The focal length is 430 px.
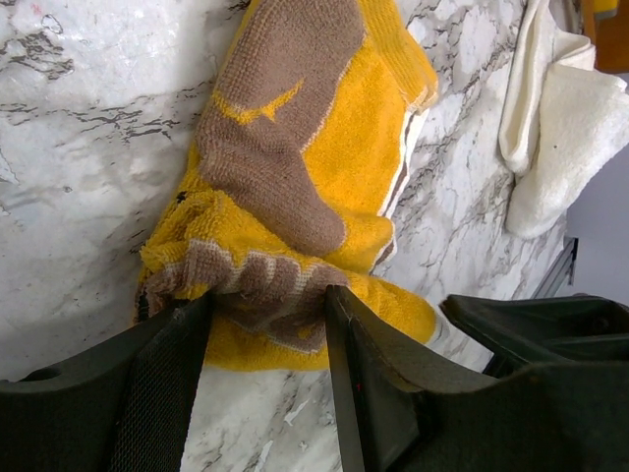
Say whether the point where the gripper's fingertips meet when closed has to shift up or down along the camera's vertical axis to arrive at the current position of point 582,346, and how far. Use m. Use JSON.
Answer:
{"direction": "down", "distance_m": 0.023}

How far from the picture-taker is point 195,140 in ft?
0.455

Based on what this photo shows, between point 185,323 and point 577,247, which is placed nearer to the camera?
point 185,323

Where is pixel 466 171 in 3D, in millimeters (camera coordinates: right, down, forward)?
(116, -50, 338)

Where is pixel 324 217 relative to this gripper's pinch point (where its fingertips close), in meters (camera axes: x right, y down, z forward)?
(0.021, -0.027, 0.018)

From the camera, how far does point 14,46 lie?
0.099 meters

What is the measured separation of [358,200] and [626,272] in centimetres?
69.7

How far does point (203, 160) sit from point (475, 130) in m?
0.264

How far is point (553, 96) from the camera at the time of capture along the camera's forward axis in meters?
0.399

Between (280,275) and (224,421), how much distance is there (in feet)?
0.266

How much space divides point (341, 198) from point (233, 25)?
0.082 metres

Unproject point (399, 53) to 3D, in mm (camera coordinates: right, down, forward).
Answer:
(38, -83, 197)

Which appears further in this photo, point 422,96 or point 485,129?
point 485,129

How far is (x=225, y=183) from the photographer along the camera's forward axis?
136 millimetres

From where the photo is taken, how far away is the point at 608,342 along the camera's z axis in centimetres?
17.5

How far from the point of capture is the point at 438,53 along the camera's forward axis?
270 mm

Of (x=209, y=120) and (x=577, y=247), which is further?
(x=577, y=247)

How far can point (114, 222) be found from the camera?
12.7cm

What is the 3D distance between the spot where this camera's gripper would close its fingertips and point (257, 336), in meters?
0.018

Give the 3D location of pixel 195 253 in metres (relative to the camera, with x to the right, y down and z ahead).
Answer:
(-0.035, 0.005, 0.123)

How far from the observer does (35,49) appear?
10.3cm

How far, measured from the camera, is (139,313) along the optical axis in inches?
5.15

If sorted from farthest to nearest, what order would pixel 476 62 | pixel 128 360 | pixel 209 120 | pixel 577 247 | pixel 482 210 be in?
pixel 577 247
pixel 482 210
pixel 476 62
pixel 209 120
pixel 128 360

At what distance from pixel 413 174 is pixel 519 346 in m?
0.136

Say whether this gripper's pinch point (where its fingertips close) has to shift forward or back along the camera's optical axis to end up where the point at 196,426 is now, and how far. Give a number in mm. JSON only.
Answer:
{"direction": "forward", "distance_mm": 18}

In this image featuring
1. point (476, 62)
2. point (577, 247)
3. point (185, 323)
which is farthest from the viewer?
point (577, 247)

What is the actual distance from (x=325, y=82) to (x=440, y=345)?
26.5cm
